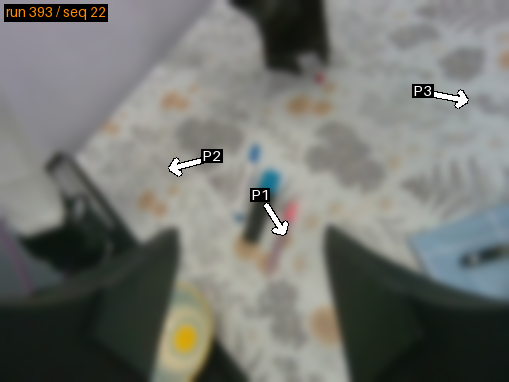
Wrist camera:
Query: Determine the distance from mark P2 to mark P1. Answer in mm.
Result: I get 249 millimetres.
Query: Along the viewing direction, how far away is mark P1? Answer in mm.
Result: About 413 millimetres from the camera.
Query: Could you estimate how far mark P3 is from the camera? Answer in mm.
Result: The camera is 400 millimetres from mark P3.
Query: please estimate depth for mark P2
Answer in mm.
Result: About 551 millimetres.
